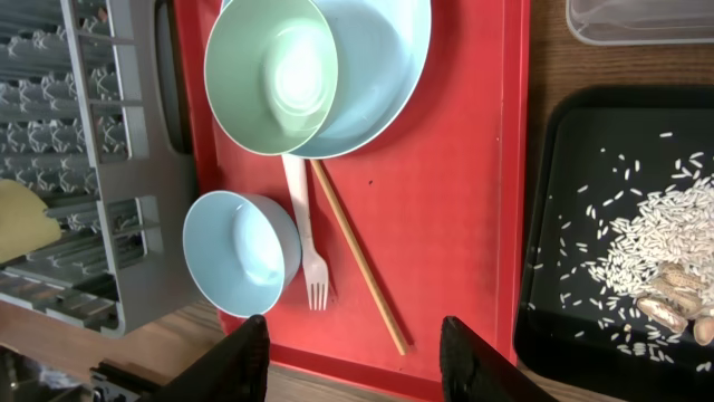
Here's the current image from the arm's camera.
If the hand keeps moving straight where it points, how far until the fingertips are level with the black tray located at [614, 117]? Report lengths in inches. Digits only. 6.2
how much do we translate the arm in the plane at right angles to the fingers to target the black tray
Report lengths in inches. Digits only. Positive means right and down. [+6.4, -1.0]
